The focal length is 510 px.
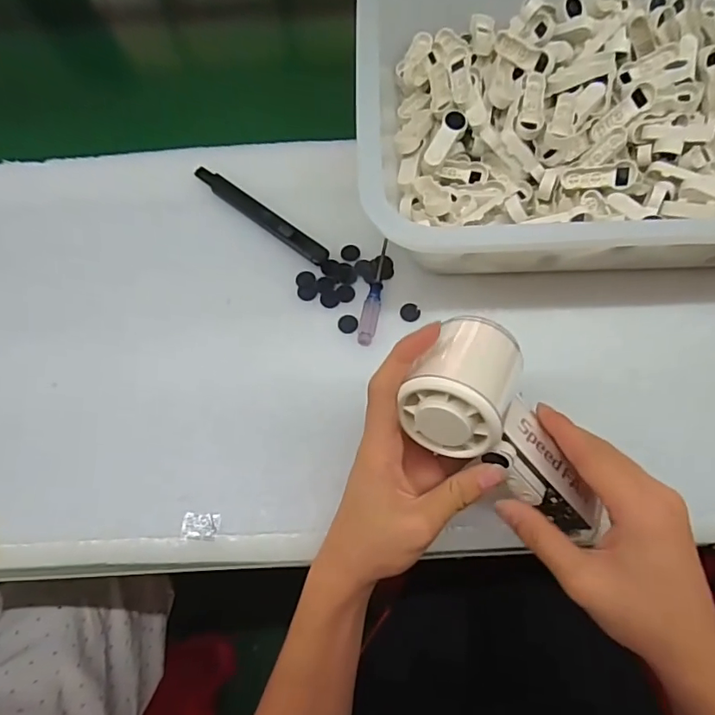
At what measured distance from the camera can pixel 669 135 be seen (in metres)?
0.37

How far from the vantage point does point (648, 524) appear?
231 millimetres

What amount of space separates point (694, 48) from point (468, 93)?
18.2 cm

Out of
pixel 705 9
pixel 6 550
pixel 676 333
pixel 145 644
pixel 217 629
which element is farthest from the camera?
pixel 217 629

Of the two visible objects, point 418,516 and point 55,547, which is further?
point 55,547

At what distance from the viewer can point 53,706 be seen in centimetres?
44.0

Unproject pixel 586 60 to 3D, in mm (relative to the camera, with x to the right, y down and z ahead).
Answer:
(173, -218, 403)

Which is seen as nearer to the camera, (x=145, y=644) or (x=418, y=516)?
(x=418, y=516)

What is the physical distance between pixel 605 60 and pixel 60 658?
0.68 m

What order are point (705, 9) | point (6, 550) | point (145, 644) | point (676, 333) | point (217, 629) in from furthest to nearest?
point (217, 629)
point (145, 644)
point (705, 9)
point (676, 333)
point (6, 550)

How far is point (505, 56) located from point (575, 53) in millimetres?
53

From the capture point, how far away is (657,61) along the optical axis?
0.41m

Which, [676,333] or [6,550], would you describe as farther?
[676,333]

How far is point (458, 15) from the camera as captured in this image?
0.47m

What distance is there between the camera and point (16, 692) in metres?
0.43

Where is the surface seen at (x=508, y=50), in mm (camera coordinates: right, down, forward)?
(118, -232, 419)

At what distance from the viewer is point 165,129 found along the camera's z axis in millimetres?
1008

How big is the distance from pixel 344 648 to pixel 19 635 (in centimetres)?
35.5

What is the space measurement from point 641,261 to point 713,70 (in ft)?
0.56

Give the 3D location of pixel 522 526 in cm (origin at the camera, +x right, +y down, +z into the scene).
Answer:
(9.2, 9.5, 26.8)

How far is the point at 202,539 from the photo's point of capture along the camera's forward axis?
0.33m

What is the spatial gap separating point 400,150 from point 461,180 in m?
0.05

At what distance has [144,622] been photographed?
22.55 inches
